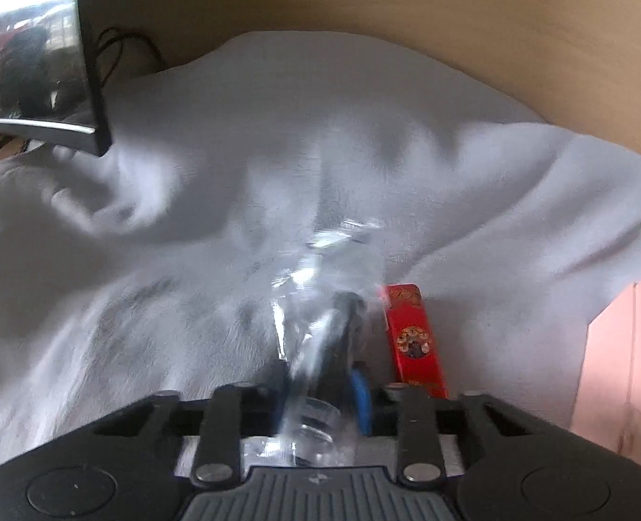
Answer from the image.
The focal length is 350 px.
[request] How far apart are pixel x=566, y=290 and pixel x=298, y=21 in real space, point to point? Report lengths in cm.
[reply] 25.5 cm
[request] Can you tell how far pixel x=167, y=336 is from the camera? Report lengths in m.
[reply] 0.173 m
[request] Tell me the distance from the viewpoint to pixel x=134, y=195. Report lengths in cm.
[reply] 21.2 cm
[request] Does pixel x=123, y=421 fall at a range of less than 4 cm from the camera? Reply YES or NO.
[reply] NO
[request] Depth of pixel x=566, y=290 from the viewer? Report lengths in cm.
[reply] 18.6 cm
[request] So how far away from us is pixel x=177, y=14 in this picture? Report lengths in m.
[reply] 0.231 m
